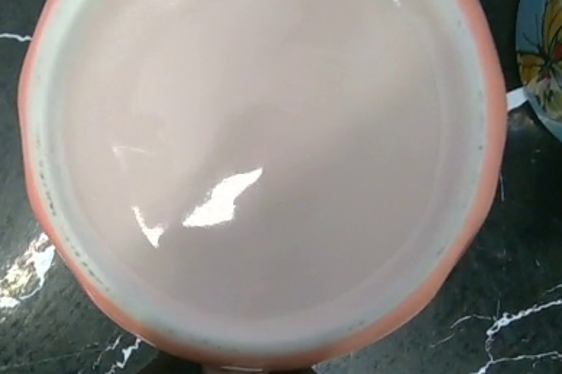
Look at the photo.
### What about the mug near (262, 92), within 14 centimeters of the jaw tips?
yes

